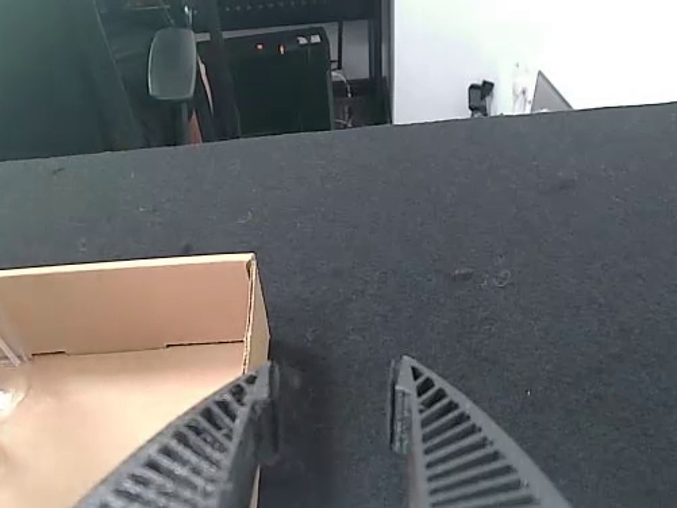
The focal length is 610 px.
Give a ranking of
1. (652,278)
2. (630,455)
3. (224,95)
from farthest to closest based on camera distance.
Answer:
(224,95) → (652,278) → (630,455)

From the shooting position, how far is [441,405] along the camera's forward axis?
11.4 cm

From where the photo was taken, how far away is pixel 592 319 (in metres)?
0.29

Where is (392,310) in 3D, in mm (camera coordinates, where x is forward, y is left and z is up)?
(304, -27, -28)

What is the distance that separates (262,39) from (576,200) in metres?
1.39

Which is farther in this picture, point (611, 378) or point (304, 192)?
point (304, 192)

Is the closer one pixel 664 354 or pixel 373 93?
pixel 664 354

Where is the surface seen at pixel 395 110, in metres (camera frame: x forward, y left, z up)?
(1.876, -0.171, 0.435)

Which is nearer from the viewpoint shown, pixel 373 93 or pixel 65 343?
pixel 65 343

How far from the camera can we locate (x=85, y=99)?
721 mm

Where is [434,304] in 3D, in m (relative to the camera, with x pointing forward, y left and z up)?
(0.305, -0.048, -0.025)

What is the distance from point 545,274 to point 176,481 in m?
0.26

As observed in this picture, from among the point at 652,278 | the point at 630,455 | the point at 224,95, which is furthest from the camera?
the point at 224,95

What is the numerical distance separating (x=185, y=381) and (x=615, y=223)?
0.24 meters

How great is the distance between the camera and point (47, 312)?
0.28m

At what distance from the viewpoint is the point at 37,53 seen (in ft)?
2.19

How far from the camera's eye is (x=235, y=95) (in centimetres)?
160.9

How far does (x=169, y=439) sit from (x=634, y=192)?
0.33m

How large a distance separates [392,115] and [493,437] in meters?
1.84

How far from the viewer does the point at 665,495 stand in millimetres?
220

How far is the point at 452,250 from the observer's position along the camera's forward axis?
33.7 centimetres

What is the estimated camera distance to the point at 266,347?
27.9 centimetres

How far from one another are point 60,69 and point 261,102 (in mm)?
981
